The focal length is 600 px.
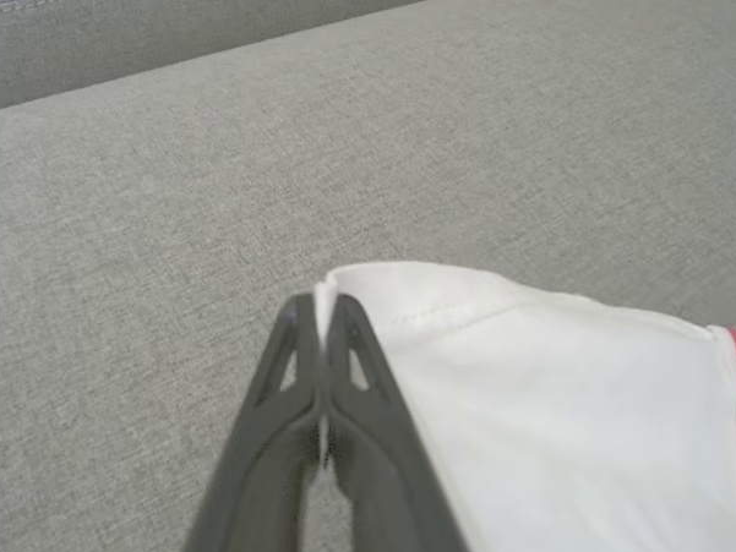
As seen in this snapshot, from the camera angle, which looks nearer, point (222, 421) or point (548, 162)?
point (222, 421)

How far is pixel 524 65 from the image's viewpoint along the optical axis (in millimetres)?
292

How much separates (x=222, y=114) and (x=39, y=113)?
82 millimetres

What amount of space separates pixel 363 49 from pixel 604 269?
0.158m

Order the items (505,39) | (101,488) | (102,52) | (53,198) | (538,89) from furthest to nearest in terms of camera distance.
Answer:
(102,52) > (505,39) > (538,89) > (53,198) > (101,488)

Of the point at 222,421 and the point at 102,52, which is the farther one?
the point at 102,52

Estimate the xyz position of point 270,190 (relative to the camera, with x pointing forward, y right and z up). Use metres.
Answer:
(0.220, -0.036, 0.032)

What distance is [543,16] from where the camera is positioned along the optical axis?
0.330m

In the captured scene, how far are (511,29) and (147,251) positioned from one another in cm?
22.6

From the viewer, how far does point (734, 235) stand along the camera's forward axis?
24.0 centimetres

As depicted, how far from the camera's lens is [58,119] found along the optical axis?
9.54 inches

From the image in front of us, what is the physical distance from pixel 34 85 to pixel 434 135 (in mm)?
253

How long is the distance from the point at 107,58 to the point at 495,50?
9.28 inches

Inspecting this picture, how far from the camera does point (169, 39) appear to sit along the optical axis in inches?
14.83

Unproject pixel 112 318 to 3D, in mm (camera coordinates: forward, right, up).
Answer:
(179, -79, -13)

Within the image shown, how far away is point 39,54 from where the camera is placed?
0.336 meters

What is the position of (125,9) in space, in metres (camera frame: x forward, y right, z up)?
(0.354, -0.150, 0.166)

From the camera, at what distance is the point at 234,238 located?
0.204m

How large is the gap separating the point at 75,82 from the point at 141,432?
0.280m

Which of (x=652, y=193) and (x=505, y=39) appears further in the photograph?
(x=505, y=39)

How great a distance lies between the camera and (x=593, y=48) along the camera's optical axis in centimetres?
30.8

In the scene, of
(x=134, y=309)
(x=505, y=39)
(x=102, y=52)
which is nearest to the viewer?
(x=134, y=309)

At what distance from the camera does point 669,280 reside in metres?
0.222
